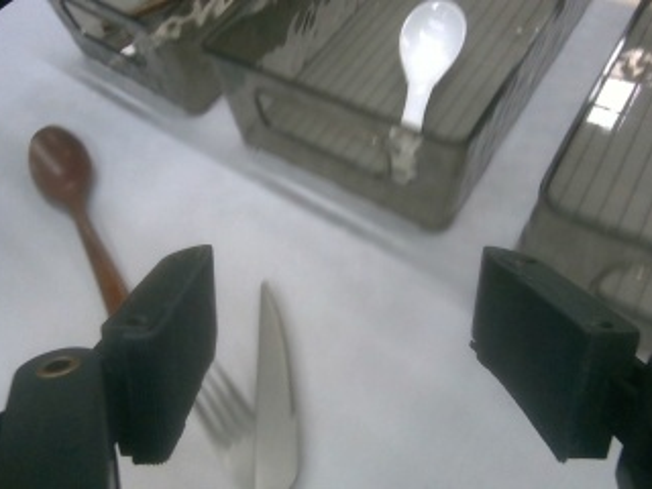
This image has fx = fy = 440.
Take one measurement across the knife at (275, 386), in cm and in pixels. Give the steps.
True size ≈ 1.8 cm
Endpoints: (257, 386), (292, 386)
Size in pixels = 292 - 257 = 35 px
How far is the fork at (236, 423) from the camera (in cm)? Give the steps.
True size ≈ 2.3 cm
Endpoints: (211, 437), (253, 415)
Size in pixels = √((253 - 211)² + (437 - 415)²) = 47 px
Distance = focal length × true size / size in pixels = 440 × 2.3 / 47 = 21.5 cm
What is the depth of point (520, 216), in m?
0.245
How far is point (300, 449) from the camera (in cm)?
20.6
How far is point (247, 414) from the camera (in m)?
0.218
